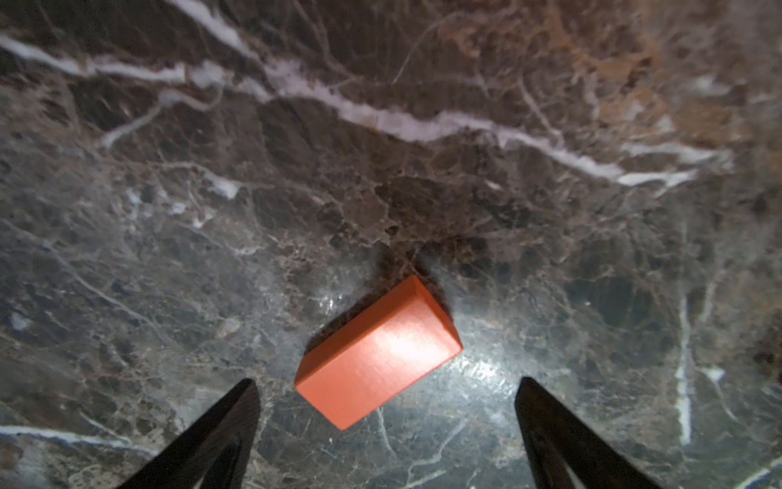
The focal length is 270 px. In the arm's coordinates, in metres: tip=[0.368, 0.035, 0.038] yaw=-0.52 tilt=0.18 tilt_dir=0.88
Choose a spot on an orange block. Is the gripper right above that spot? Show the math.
Orange block: at (400, 338)
Where the gripper would land: (383, 372)
Error right in the picture ≈ 0.007 m
Error up in the picture ≈ 0.014 m
Picture right, in the arm's axes = (cos(yaw), sin(yaw)) = (cos(-0.52), sin(-0.52)) = (0.868, -0.497)
Picture up, in the arm's axes = (-sin(yaw), cos(yaw)) = (0.497, 0.868)
Move = error right × picture right + error up × picture up = 0.007 × (0.868, -0.497) + 0.014 × (0.497, 0.868) = (0.013, 0.009) m
New position = tip + move = (0.368, 0.035) + (0.013, 0.009) = (0.381, 0.044) m
Distance to move = √(0.013² + 0.009²) = 0.016 m
Lined up (within 0.02 m)? 0.016 < 0.02, so yes
